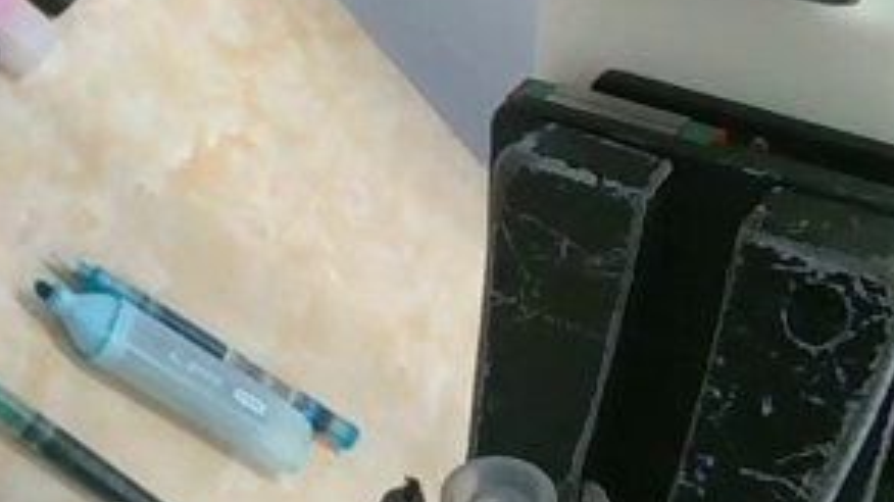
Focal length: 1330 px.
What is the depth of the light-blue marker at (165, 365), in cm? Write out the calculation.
Actual span ~ 10.4 cm
Opposite edges: (36, 284), (308, 455)
Span in the image = sqrt((308 - 36)**2 + (455 - 284)**2) = 321 px
Distance from the camera = focal length * actual span / span in the image = 1330 * 10.4 / 321 = 43.1 cm
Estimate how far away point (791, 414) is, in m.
0.160
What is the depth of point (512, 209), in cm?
17.0
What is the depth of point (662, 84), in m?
0.176
